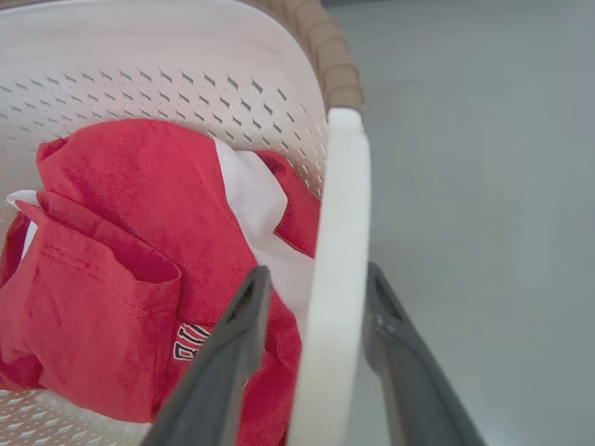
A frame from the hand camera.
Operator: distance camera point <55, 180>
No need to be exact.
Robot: Point <55, 180> sits about 7 in away.
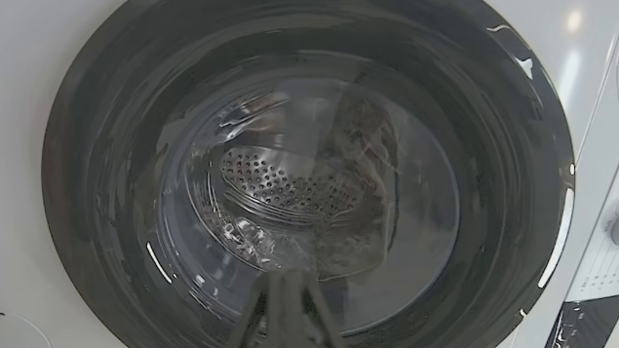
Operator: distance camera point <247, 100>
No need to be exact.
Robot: Point <247, 100> sits about 17 in away.
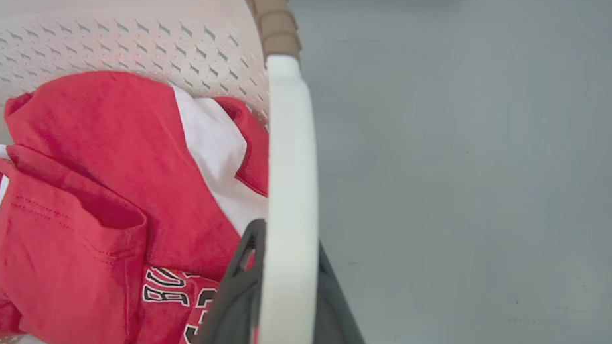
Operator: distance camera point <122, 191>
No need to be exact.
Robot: Point <122, 191> sits about 7 in away.
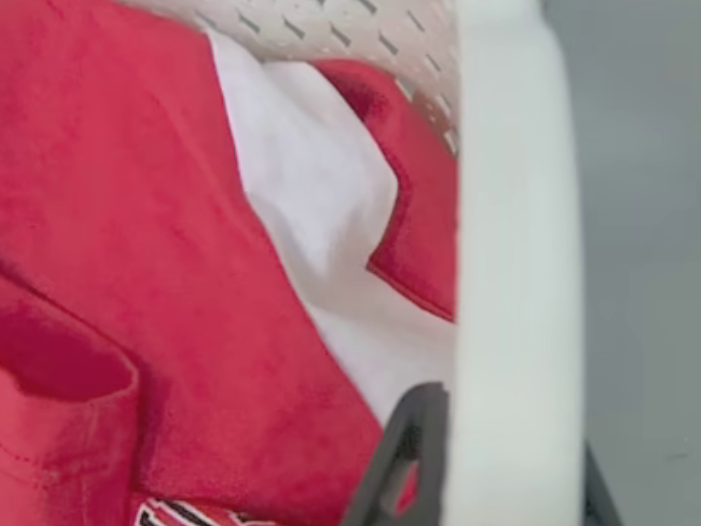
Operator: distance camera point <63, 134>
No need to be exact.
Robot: Point <63, 134> sits about 8 in away.
